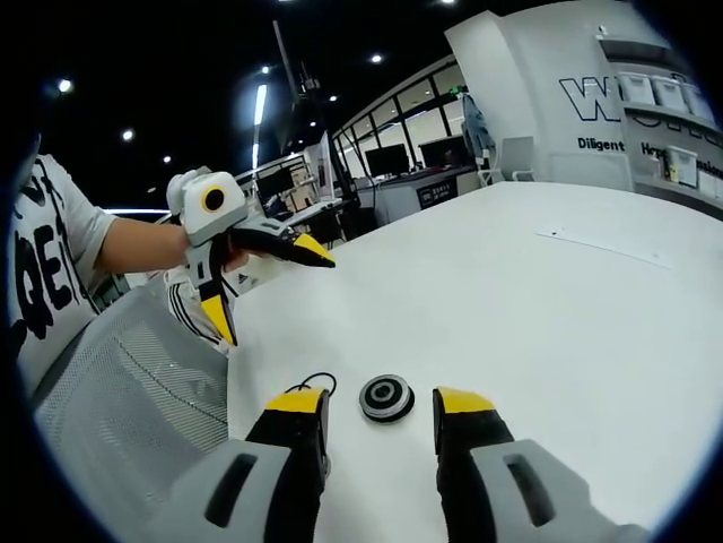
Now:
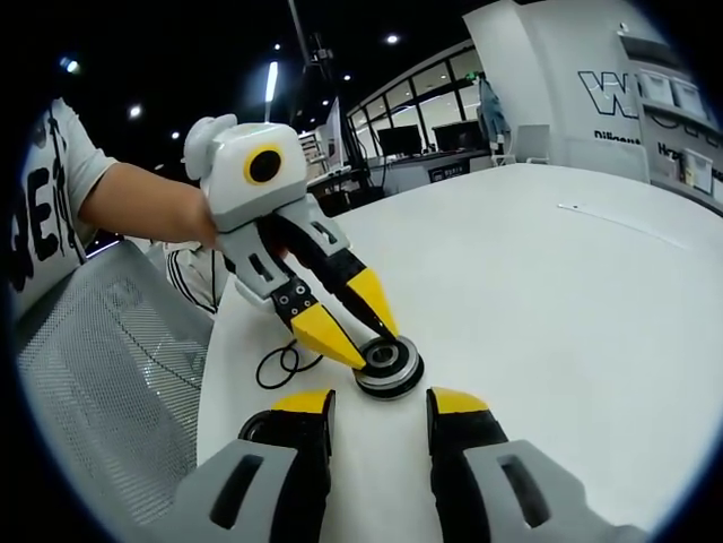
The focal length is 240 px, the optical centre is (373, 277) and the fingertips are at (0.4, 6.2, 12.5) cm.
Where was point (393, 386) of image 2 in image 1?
[392, 414]
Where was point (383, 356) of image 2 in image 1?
[383, 392]
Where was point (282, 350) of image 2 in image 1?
[298, 386]
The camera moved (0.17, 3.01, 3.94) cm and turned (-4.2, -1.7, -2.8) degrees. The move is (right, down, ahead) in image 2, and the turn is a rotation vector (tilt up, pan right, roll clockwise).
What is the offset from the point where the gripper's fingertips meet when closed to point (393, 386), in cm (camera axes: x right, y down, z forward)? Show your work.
Match in image 1: (392, 414)
Lens distortion: too large to triangulate
Depth ~ 12.7 cm
Right of the camera ~ 1.2 cm
Down from the camera ~ 6.2 cm
From the fingertips = (right, down, depth) - fingertips = (1.2, 6.2, 12.7) - (0.4, 6.2, 12.5) = (0.8, 0.0, 0.2) cm
Between the fingers? yes
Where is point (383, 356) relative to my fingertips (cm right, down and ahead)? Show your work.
Match in image 1: (383, 392)
Lens distortion: too large to triangulate
Depth ~ 14.1 cm
Right of the camera ~ 0.6 cm
Down from the camera ~ 4.8 cm
From the fingertips = (right, down, depth) - fingertips = (0.6, 4.8, 14.1) - (0.4, 6.2, 12.5) = (0.2, -1.4, 1.6) cm
Between the fingers? no
